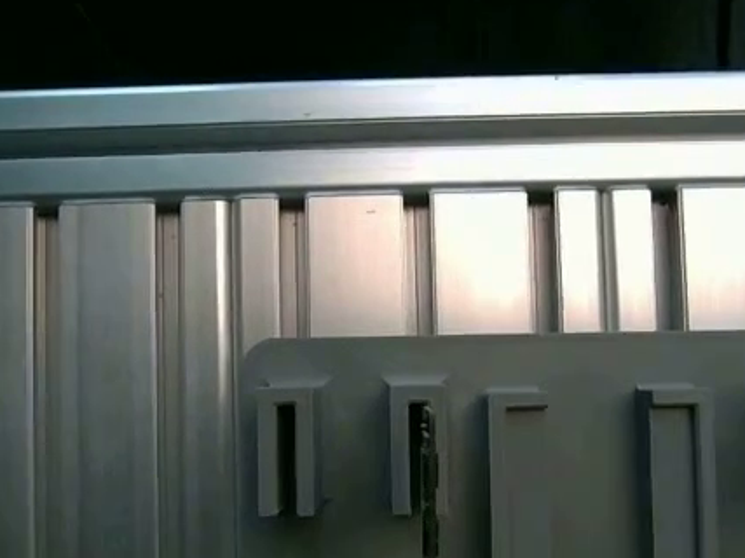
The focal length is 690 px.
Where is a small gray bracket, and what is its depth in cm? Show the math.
Pixel: (672, 412)
Edge pixels: (641, 489), (716, 487)
Size in the image = √((716 - 641)² + (489 - 487)²) = 75 px
Real size ≈ 2.0 cm
Depth = focal length · real size / size in the image = 690 · 2.0 / 75 = 18.4 cm
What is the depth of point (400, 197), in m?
0.219
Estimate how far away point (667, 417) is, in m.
0.201
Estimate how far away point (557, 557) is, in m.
0.208
